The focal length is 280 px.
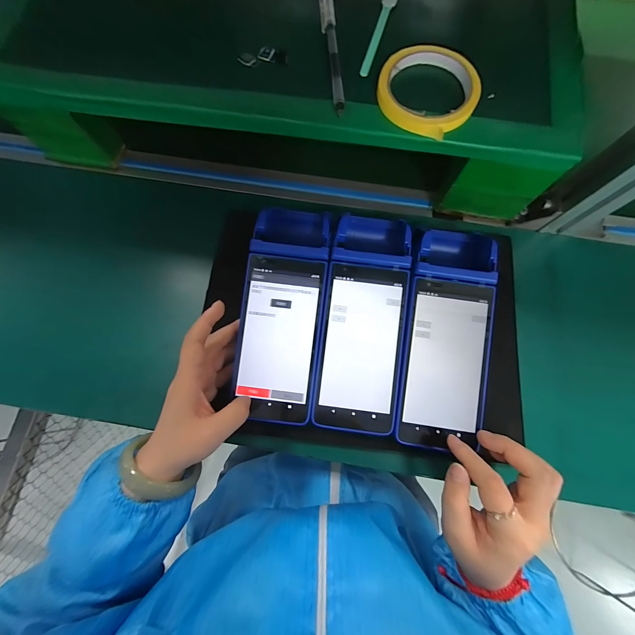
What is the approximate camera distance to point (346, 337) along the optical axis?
27.6 cm

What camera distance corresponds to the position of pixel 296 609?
7.46 inches

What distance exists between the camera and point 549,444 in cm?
43.8

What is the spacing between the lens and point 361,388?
0.894 feet

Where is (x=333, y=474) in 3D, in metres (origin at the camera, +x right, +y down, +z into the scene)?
(0.019, 0.185, 0.329)

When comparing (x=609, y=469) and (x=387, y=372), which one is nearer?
(x=387, y=372)

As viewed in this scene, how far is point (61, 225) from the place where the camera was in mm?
1346

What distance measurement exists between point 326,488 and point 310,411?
11.8cm

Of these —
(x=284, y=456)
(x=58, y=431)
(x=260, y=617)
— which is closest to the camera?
(x=260, y=617)

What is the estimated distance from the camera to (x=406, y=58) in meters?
0.258

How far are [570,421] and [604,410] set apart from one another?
4.3cm

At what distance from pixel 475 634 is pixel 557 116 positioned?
0.422 m

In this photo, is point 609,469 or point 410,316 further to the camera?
point 609,469

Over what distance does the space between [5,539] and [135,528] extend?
0.313m

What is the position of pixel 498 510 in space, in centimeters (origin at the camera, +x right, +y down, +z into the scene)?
(13.1, 13.9, 20.2)

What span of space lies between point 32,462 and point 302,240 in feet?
1.544

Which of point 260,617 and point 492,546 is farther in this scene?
point 492,546

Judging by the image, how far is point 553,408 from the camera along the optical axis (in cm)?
44.7

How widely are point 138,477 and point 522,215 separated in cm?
49.0

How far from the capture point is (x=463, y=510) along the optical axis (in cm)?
21.4

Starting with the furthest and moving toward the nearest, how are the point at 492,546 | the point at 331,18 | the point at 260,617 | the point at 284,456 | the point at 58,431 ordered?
the point at 58,431 → the point at 284,456 → the point at 331,18 → the point at 492,546 → the point at 260,617

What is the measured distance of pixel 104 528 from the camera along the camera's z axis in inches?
8.43

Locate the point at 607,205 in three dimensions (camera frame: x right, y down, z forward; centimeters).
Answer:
(30.1, -11.7, 29.0)
